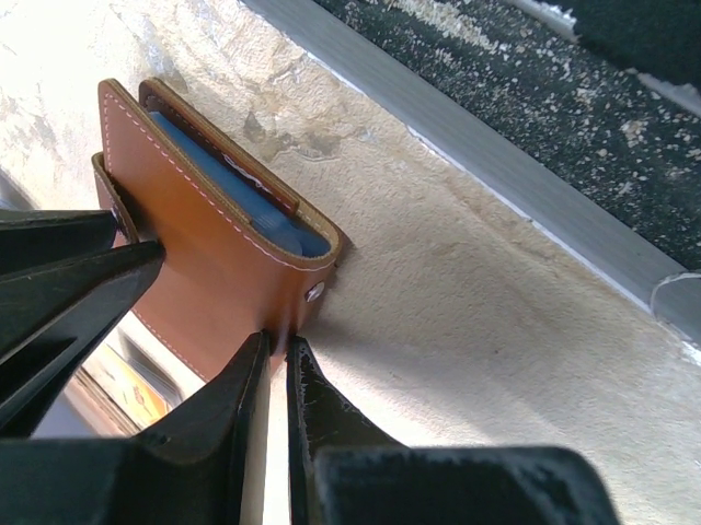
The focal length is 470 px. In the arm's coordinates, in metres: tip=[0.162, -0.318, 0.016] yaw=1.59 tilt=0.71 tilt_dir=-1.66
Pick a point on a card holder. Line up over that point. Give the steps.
Card holder: at (190, 194)
Going straight down, the gripper lands at: (296, 328)
Error right in the image ≈ -0.023 m
Error up in the image ≈ 0.049 m
Image right, in the arm's axes = (cos(yaw), sin(yaw)) = (cos(1.59), sin(1.59)) = (-0.019, 1.000)
Image up, in the arm's axes = (-sin(yaw), cos(yaw)) = (-1.000, -0.019)
Move = error right × image right + error up × image up = -0.023 × (-0.019, 1.000) + 0.049 × (-1.000, -0.019) = (-0.049, -0.024) m
Goal = tip + move = (0.162, -0.318) + (-0.049, -0.024) = (0.113, -0.342) m
Distance to move = √((-0.049)² + (-0.024)²) = 0.055 m
Lined up before the move (within 0.02 m)? 0.055 ≥ 0.02, so no
